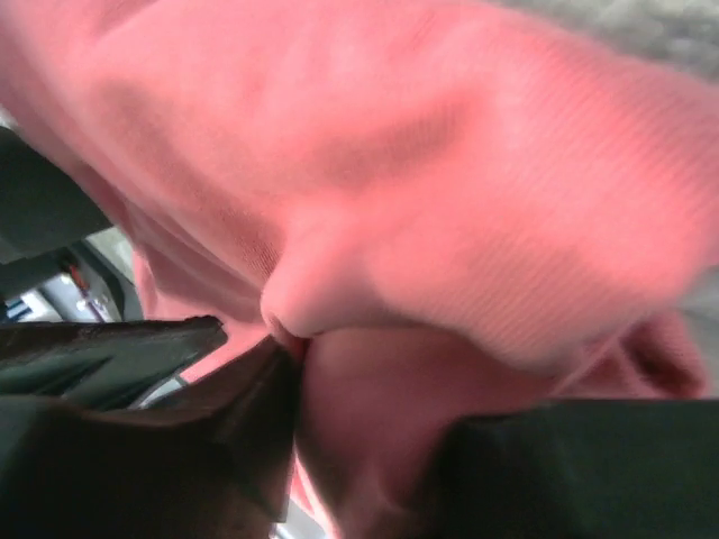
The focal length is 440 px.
How far away does pixel [647, 225] sit from the point where this was shot (metres)? about 0.064 metres
What's the distance between pixel [226, 468] and pixel [647, 225] (metres)? about 0.074 metres
Depth of pixel [428, 203] from the viewer (metres)? about 0.080 metres
